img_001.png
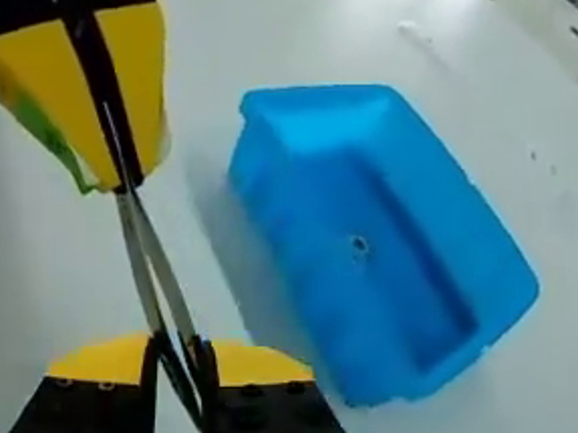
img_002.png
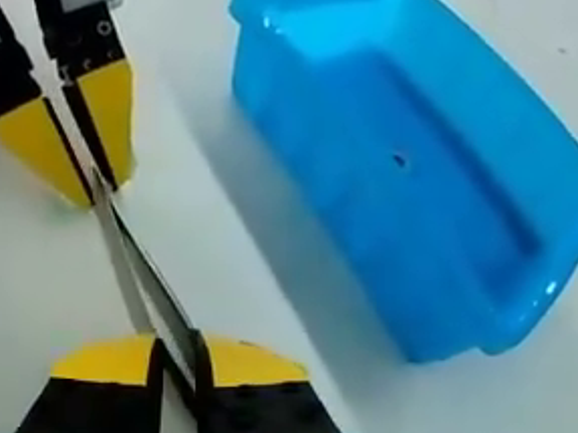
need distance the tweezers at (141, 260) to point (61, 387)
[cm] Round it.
8 cm
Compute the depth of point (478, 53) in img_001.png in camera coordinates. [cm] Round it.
57 cm
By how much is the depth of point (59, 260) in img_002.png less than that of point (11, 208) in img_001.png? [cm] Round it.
4 cm
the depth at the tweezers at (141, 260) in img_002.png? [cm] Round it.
15 cm
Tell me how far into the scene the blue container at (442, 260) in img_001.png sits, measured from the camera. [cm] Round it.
26 cm
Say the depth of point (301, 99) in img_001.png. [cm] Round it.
23 cm
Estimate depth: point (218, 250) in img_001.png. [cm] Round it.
21 cm
